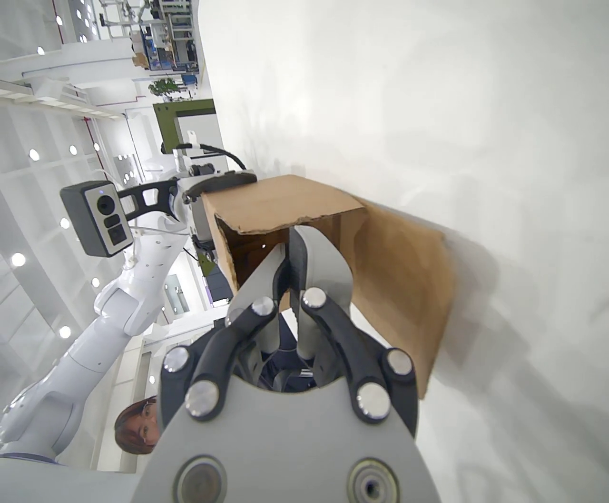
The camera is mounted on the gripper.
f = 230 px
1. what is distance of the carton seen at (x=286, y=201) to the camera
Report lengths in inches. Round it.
About 5 in
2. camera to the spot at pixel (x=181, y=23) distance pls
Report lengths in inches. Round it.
About 141 in
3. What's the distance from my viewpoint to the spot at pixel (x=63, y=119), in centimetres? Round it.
About 480 cm
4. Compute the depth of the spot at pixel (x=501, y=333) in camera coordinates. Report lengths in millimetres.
About 69 mm
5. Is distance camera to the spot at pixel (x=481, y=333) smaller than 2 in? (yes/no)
No
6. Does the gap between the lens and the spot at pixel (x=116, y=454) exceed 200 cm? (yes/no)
Yes
